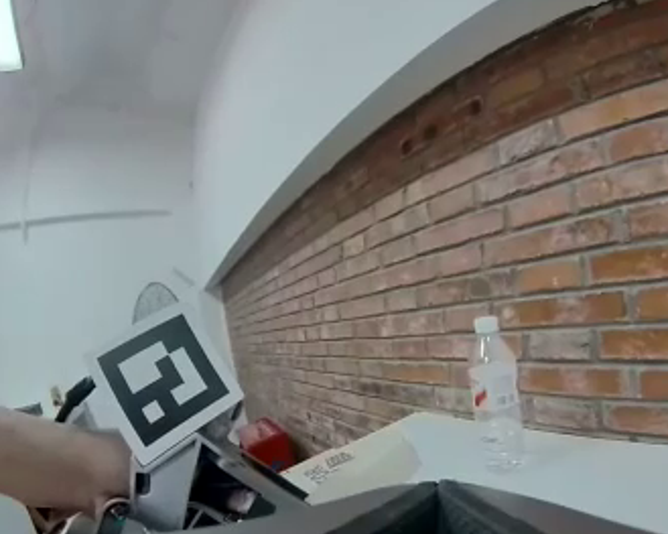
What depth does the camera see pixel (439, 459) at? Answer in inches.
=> 16.3 inches.
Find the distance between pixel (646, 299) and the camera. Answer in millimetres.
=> 275 millimetres.
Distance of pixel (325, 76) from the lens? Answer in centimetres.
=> 75.4 centimetres.
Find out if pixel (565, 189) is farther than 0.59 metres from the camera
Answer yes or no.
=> No.
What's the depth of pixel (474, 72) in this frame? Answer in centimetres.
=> 54.2 centimetres.
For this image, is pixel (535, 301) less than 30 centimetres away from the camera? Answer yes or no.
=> No.
